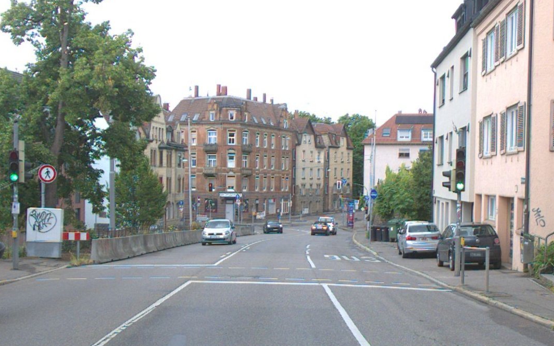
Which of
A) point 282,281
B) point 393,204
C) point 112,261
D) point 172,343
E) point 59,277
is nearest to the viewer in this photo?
point 172,343

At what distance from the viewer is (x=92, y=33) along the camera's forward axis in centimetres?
3790

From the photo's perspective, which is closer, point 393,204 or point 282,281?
point 282,281

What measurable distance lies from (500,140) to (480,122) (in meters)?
4.26

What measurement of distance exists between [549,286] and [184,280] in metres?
9.23

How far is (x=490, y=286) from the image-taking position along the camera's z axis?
62.4 feet

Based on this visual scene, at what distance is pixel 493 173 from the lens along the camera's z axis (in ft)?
96.8

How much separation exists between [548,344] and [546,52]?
45.5 ft

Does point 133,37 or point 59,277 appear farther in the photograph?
point 133,37

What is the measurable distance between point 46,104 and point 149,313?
2649cm

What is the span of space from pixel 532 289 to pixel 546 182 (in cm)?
405

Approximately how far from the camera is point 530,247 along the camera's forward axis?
22.6 metres

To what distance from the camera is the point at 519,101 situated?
83.6 feet

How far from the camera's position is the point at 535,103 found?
23547mm

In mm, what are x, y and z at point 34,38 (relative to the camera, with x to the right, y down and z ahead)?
(-10877, -5721, 38434)

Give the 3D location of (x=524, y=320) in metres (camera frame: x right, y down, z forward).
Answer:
(4.24, 2.42, 14.18)

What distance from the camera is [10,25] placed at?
3720 cm

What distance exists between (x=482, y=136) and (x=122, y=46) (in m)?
15.6

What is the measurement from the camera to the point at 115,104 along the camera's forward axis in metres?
37.2

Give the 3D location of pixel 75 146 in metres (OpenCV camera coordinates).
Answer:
(-8.89, -1.09, 37.54)

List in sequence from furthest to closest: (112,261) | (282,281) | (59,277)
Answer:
1. (112,261)
2. (59,277)
3. (282,281)

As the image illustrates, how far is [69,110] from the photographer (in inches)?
1386

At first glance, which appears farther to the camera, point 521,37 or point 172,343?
point 521,37
